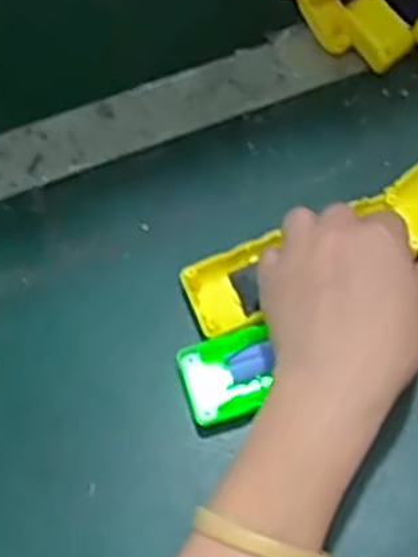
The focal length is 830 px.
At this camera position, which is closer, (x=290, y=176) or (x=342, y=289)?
(x=342, y=289)

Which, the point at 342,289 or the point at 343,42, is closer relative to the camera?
the point at 342,289

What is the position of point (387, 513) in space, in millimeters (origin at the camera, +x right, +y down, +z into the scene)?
(91, 119, 407)

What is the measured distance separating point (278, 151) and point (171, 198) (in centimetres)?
6.9

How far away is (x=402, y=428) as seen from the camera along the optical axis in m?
0.423

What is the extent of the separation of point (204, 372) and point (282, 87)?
19.1cm

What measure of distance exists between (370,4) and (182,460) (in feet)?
0.941

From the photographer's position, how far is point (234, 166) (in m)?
0.502

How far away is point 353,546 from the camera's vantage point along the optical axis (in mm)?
403

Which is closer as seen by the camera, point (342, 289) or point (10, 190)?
point (342, 289)

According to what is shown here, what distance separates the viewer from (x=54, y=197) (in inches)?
19.65

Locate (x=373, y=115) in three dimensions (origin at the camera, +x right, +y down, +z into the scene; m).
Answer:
(0.099, -0.097, 0.507)

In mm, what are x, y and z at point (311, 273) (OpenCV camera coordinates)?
(45, -2, 361)

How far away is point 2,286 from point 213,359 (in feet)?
0.427

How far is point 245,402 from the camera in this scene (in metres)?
0.425

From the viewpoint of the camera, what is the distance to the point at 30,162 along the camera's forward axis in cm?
50.9

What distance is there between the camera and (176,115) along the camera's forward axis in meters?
0.513

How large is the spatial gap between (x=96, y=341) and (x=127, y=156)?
4.45 inches

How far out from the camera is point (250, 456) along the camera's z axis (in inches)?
13.01

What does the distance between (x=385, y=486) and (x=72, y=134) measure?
0.276 meters

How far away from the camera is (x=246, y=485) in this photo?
0.326 metres
